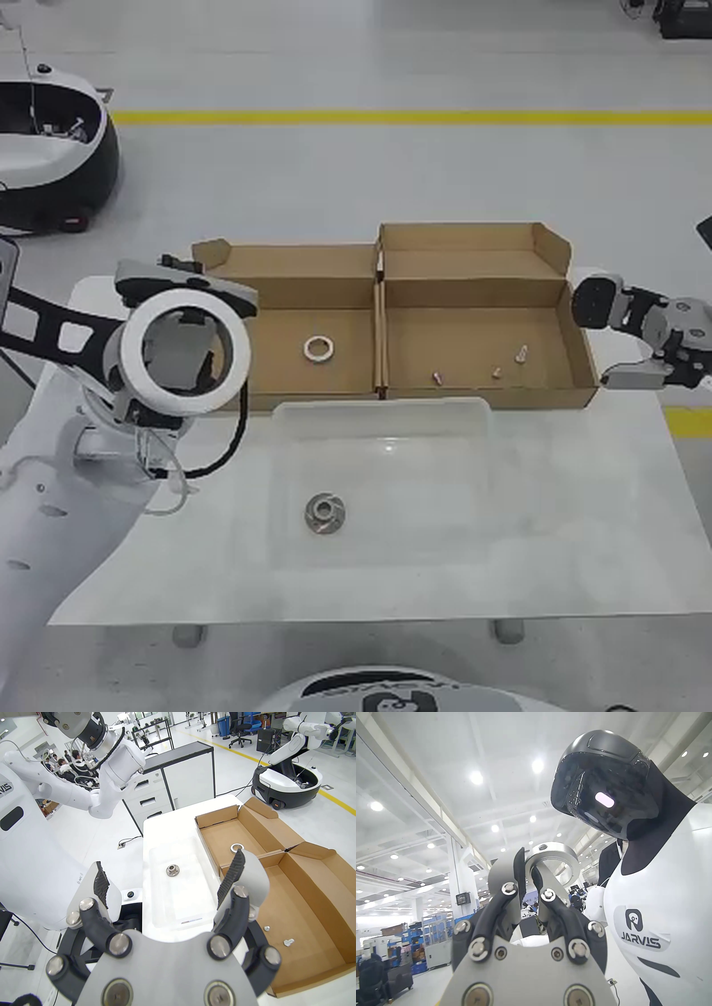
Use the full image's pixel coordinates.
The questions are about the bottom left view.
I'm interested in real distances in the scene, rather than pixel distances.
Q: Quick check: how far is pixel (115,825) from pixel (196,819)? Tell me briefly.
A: Best guess: 2.07 m.
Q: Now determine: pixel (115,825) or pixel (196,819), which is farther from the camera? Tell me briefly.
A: Pixel (115,825), by depth.
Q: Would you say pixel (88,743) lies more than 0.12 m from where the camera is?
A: Yes
